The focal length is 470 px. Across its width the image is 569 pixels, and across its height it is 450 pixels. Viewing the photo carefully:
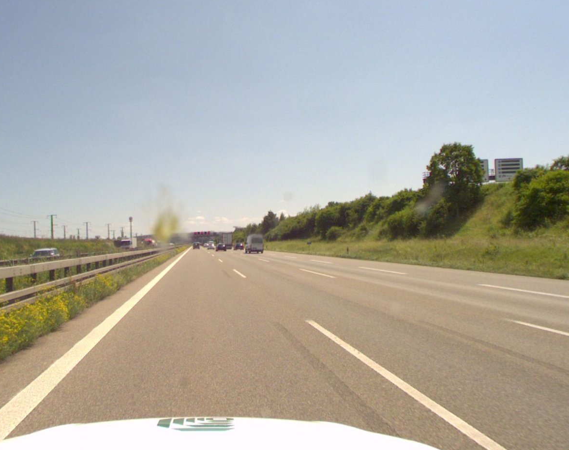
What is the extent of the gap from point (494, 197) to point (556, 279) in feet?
105

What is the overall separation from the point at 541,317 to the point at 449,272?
13639 mm

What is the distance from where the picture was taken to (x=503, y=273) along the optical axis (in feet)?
76.0

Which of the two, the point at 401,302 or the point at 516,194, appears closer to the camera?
the point at 401,302

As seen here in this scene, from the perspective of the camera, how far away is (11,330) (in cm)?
580

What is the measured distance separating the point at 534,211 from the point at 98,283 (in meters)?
36.0

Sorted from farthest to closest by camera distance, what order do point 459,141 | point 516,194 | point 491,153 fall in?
point 491,153 → point 459,141 → point 516,194

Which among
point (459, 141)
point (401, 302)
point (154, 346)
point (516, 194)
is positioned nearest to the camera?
point (154, 346)

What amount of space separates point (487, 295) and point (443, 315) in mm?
4490

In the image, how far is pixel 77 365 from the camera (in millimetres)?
5556

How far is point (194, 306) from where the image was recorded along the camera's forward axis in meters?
11.2

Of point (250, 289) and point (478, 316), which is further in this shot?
point (250, 289)

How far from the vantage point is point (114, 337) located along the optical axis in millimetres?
7251

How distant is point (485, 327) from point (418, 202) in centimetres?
5368

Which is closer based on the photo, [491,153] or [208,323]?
[208,323]

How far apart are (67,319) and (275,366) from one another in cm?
431

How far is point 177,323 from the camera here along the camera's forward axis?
8686 millimetres

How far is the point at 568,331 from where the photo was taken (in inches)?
343

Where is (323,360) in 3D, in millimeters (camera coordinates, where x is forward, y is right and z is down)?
(6295, 435, 1740)

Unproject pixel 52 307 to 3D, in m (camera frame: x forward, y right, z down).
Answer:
(8.08, -4.38, 1.52)

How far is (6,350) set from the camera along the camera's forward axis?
544cm

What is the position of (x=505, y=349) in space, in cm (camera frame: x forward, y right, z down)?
(719, 291, 171)

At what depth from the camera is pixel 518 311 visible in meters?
11.1
